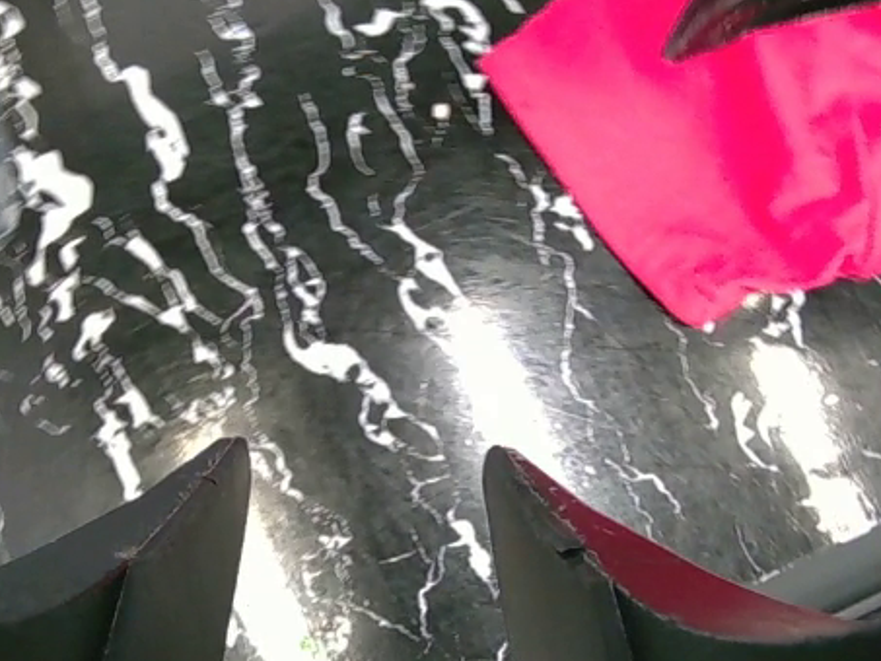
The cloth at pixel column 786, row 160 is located 26.4 centimetres from the end effector's fingertips.
